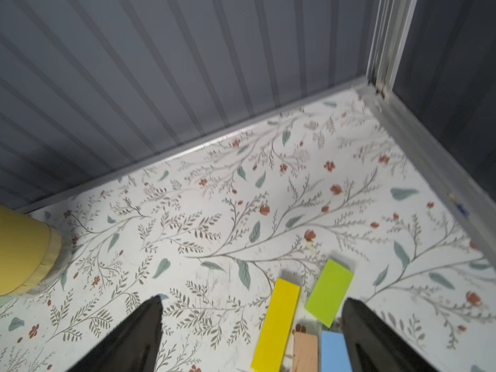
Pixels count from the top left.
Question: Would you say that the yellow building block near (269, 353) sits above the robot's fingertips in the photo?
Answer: no

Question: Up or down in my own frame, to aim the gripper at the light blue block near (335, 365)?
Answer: down

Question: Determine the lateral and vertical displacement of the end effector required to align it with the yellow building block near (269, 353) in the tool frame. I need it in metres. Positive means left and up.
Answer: -0.014, -0.158

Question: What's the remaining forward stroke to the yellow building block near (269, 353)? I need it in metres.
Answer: 0.068

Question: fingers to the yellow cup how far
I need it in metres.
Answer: 0.396

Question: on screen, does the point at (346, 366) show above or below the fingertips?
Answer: below

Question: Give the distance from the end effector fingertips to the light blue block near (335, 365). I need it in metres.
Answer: 0.172

